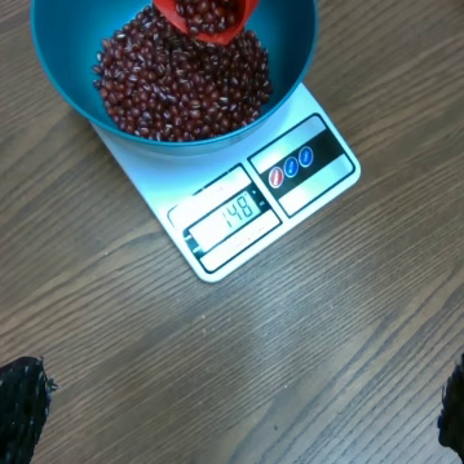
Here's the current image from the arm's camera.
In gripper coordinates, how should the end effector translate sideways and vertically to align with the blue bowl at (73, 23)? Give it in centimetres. Left 11.7 centimetres and up 7.6 centimetres.
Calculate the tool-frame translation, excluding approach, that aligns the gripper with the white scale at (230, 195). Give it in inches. Left 0.7 inches and down 1.6 inches.
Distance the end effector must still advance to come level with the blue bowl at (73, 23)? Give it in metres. 0.232 metres.
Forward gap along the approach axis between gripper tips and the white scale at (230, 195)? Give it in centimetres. 22.3 centimetres.
